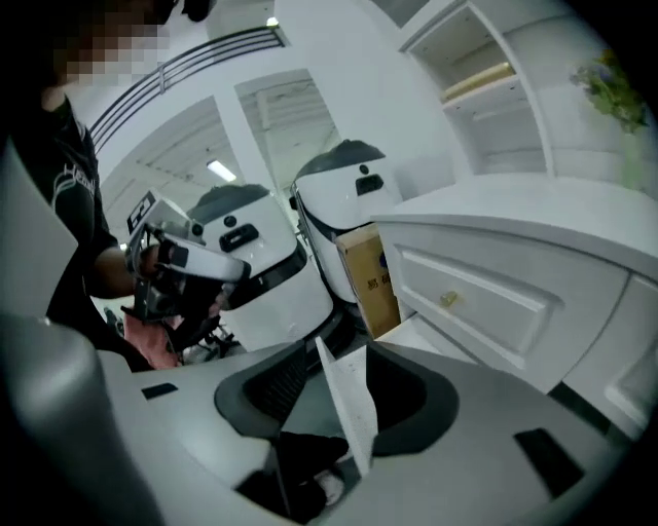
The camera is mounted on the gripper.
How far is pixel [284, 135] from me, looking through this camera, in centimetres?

approximately 264.6 centimetres

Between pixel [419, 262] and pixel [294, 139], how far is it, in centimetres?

approximately 402.3 centimetres

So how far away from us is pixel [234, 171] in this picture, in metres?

approximately 3.083 metres

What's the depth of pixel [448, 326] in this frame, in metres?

approximately 0.245 metres

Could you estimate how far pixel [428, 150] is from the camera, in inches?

approximately 25.7 inches

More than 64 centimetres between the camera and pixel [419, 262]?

no

